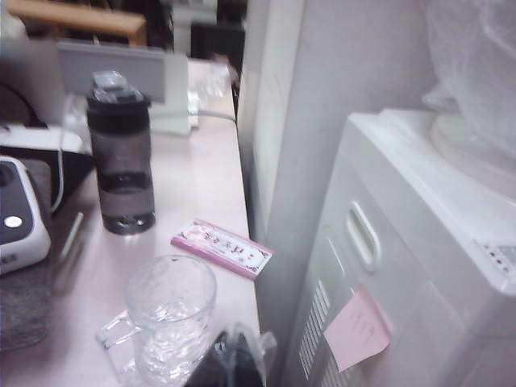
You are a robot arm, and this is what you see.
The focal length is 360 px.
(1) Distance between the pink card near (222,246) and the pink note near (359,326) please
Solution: 21.0 cm.
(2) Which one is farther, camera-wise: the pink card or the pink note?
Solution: The pink card.
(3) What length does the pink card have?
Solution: 13.0 cm.
